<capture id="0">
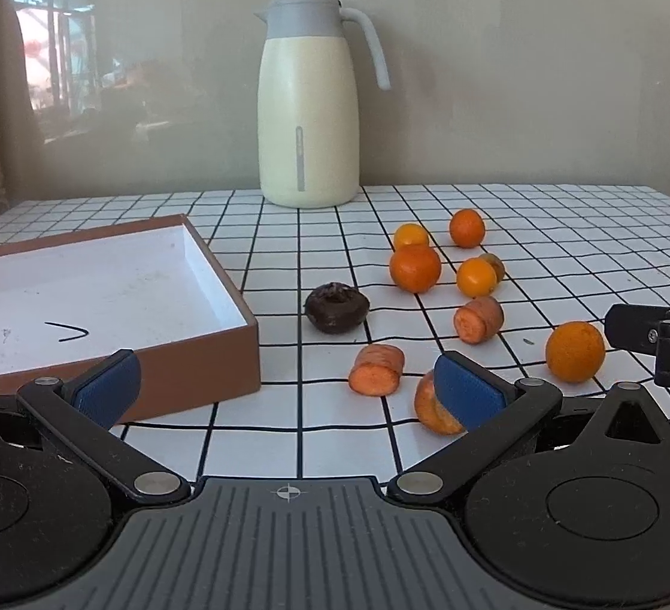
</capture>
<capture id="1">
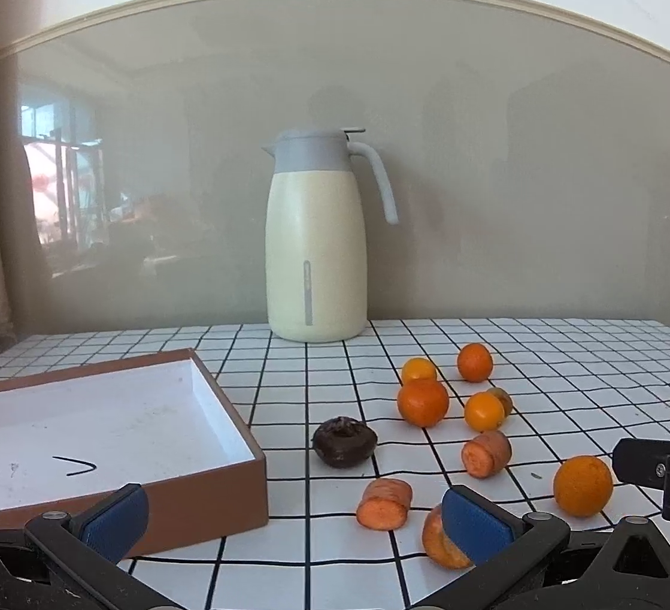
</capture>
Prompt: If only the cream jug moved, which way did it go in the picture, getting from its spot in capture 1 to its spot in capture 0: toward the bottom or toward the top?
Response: Toward the top

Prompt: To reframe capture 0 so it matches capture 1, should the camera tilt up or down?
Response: Up

